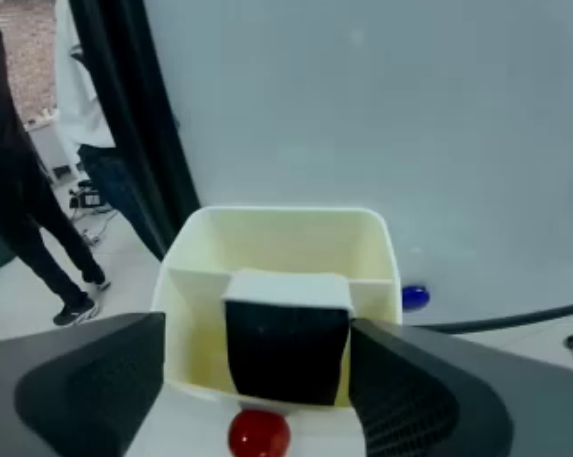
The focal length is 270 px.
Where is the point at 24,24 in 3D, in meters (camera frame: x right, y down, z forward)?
(-2.906, -2.214, 1.605)

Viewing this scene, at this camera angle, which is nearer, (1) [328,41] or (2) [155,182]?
(1) [328,41]

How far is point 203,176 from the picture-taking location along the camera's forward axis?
0.160m

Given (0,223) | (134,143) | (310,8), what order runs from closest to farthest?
(310,8) → (134,143) → (0,223)

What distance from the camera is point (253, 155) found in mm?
147

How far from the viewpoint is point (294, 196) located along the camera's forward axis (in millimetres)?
162

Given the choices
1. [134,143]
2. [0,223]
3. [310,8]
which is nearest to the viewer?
[310,8]

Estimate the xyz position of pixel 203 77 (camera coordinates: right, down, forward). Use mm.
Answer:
(-41, -77, 119)

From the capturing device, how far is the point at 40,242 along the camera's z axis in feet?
3.084

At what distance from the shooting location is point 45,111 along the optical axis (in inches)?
86.63

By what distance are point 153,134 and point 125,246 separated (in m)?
1.877

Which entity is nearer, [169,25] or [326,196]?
[169,25]

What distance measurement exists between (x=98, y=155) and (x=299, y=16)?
0.652 meters

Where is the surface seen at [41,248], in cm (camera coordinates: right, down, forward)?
(-111.1, 13.0, 95.0)

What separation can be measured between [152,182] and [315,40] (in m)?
0.128

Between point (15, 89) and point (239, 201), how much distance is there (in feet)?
12.081

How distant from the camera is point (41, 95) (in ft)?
6.894

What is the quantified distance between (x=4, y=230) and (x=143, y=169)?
49.34 inches

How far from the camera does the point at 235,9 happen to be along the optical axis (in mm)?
96

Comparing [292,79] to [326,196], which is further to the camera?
[326,196]

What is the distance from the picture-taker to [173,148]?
0.147 meters

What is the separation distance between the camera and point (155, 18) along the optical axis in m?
0.099

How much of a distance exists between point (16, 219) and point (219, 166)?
1273mm
